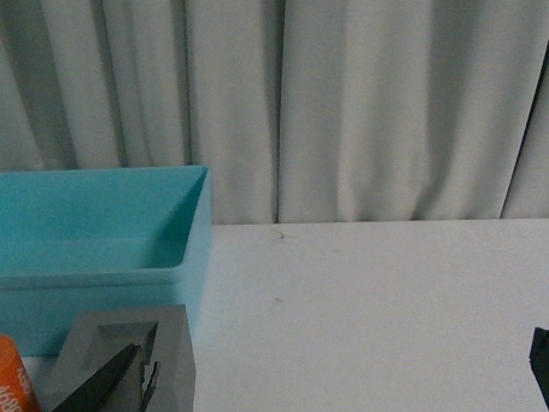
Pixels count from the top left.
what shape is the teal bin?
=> It's an open-topped rectangular box with slightly rounded corners.
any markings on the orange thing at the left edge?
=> white lettering
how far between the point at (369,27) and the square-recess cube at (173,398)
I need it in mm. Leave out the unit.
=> 444
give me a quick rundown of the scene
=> A pale tabletop with a teal bin on the left, a grey block in front of it and part of an orange item at the lower left edge. Dark gripper fingers come in from the bottom and right, and most of the table's right side is empty. Light grey curtains hang behind the table.
